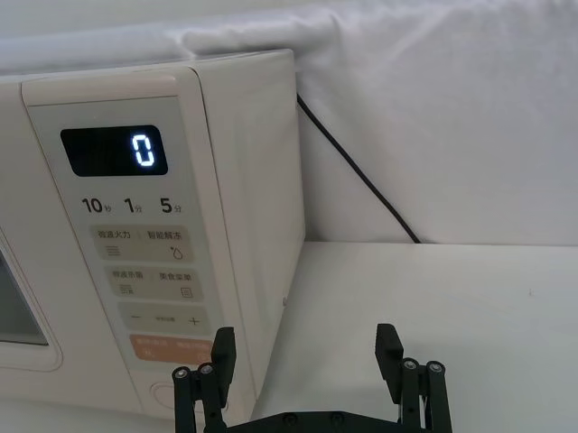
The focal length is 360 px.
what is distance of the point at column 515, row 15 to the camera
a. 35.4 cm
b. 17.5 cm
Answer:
a
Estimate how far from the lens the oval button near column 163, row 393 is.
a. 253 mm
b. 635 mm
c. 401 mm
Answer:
a
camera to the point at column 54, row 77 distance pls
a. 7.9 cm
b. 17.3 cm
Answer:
b
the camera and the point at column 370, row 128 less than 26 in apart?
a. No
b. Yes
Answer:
b
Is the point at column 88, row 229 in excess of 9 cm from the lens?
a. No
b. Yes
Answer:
b
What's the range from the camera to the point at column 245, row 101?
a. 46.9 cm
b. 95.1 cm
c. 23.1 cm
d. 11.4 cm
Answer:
c
